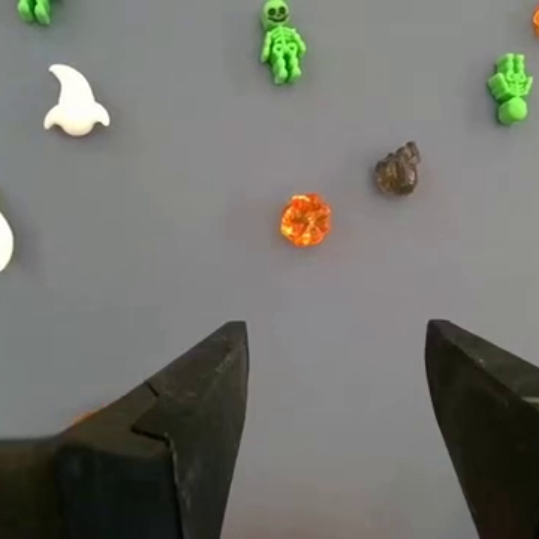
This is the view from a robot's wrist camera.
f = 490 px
What's the length of the vector from the green skeleton at (282, 36) to the orange pumpkin at (304, 220)?
82 mm
Width of the orange pumpkin greater than 40 mm? (Y/N)
N
Can you tell how far the green skeleton is from the camera?
214 mm
Range to the orange pumpkin?
215 mm
